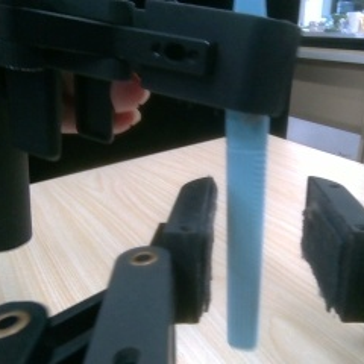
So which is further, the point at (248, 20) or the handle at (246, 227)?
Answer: The handle at (246, 227)
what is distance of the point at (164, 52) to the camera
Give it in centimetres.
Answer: 8.5 centimetres
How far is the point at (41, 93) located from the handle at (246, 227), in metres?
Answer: 0.074 metres
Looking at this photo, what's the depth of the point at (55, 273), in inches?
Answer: 11.9 inches
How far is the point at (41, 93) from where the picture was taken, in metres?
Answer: 0.104 metres
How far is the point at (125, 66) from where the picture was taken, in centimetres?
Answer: 9.1 centimetres
